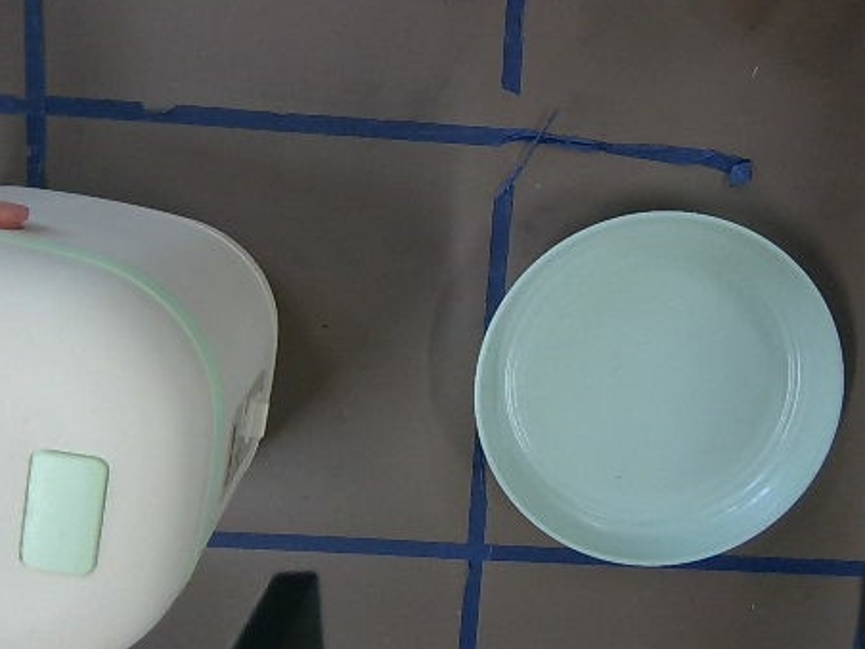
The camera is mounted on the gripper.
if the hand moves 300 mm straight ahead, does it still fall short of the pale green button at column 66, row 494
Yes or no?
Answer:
no
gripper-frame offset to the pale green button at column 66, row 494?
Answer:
0.169 m left / 0.034 m down / 0.144 m forward
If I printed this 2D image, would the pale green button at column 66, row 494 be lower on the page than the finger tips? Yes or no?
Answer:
no
